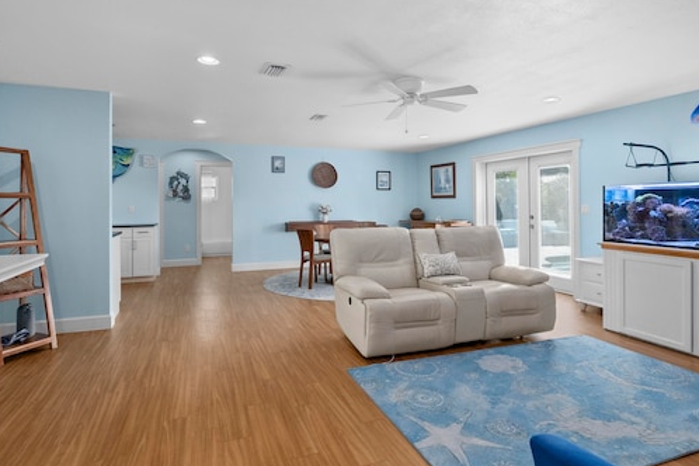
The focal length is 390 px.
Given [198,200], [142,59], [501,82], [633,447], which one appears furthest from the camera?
[198,200]

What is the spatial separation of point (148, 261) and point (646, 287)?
653 centimetres

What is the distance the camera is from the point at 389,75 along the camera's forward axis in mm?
3282

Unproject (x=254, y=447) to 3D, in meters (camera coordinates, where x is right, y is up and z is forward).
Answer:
(-0.49, -1.09, 2.03)

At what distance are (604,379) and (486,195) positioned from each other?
172 inches

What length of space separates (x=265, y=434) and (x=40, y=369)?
6.73 feet

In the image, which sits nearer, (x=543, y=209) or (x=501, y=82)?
(x=501, y=82)

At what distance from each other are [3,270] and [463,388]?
99.4 inches

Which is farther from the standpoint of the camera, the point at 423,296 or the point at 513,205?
the point at 513,205

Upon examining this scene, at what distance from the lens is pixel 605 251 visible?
3.93m

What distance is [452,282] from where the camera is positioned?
3.55 m

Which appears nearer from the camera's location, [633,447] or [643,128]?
[633,447]

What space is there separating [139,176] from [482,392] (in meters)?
6.13

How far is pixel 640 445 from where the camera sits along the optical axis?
6.73ft

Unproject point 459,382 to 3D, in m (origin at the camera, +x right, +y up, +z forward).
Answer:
(0.75, -1.02, 2.75)

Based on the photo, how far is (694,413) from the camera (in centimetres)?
236

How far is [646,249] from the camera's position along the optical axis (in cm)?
355

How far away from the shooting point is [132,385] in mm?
2703

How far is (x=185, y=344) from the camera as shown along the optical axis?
351cm

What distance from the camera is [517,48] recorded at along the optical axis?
2.77m

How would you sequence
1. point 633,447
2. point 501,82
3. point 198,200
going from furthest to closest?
1. point 198,200
2. point 501,82
3. point 633,447

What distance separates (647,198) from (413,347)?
2650mm

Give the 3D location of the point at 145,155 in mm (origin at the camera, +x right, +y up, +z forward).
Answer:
(-3442, 1320, 6417)
